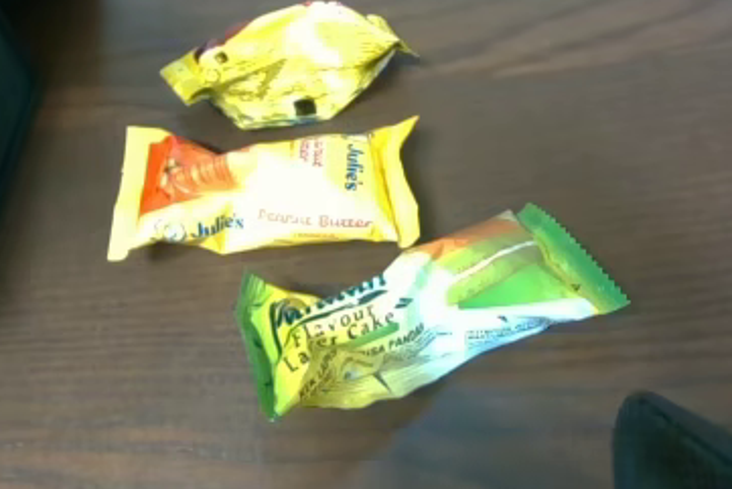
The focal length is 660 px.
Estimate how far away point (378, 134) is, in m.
0.270
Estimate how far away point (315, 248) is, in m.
0.256
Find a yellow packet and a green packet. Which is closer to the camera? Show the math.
Yellow packet: at (305, 189), depth ≈ 25.2 cm
Green packet: at (477, 289), depth ≈ 20.9 cm
Comparison: 20.9 < 25.2
Answer: green packet
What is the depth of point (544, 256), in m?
0.221
